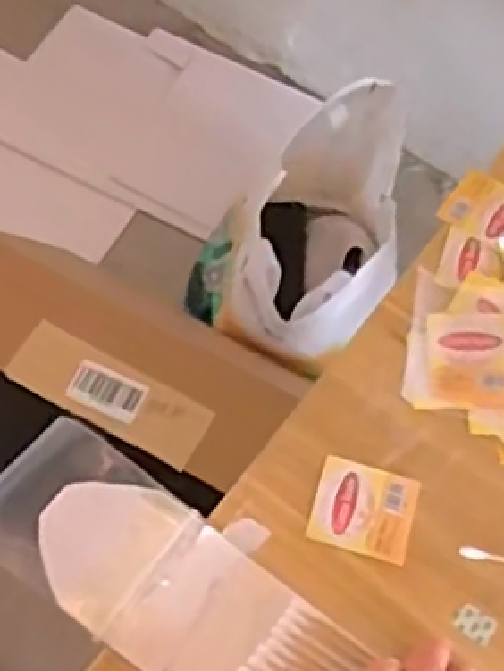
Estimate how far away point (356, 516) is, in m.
0.46
